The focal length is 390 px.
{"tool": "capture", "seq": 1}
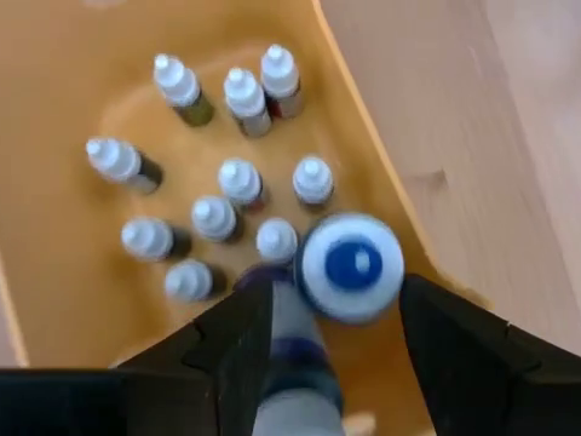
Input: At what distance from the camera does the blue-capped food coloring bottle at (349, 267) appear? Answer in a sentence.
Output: The blue-capped food coloring bottle at (349, 267) lies at roughly 101 millimeters from the camera.
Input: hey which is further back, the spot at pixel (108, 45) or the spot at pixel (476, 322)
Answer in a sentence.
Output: When the spot at pixel (108, 45) and the spot at pixel (476, 322) are compared by camera distance, the farther is the spot at pixel (108, 45).
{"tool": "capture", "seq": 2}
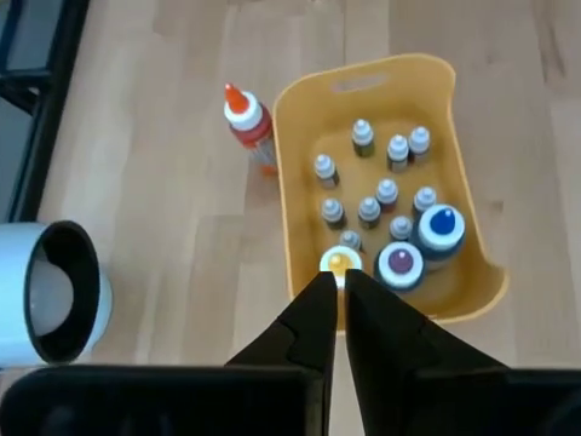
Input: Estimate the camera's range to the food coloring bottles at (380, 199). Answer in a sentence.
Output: As far as I can tell, the food coloring bottles at (380, 199) is 323 millimeters from the camera.
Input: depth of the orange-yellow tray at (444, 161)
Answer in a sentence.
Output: The orange-yellow tray at (444, 161) is at a depth of 329 millimeters.
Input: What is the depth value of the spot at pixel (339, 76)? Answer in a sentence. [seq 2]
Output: Along the camera's viewing axis, the spot at pixel (339, 76) is 322 millimeters out.
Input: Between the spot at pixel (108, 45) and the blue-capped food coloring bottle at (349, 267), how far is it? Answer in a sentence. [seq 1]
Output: A string stretched from the blue-capped food coloring bottle at (349, 267) to the spot at pixel (108, 45) would measure 162 millimeters.
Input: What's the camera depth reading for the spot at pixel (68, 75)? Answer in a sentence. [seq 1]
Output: The spot at pixel (68, 75) has a depth from the camera of 184 millimeters.
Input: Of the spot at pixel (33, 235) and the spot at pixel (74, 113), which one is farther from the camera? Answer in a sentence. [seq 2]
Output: Ranking the spot at pixel (74, 113) and the spot at pixel (33, 235) by depth, the farther comes out as the spot at pixel (74, 113).
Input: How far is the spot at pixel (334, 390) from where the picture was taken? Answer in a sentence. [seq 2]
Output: From the lens, the spot at pixel (334, 390) is about 318 millimeters away.
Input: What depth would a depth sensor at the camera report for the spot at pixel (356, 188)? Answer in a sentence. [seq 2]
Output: The estimated depth of the spot at pixel (356, 188) from the camera is 365 millimeters.
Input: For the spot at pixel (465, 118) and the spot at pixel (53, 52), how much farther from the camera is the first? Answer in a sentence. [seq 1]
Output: The additional distance from the camera to the spot at pixel (465, 118), beyond the spot at pixel (53, 52), is 34 millimeters.
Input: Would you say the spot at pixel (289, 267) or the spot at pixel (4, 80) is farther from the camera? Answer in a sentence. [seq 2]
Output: Between the spot at pixel (289, 267) and the spot at pixel (4, 80), the object deeper in the scene is the spot at pixel (4, 80).
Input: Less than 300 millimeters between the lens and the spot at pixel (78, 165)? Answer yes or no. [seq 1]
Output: Yes
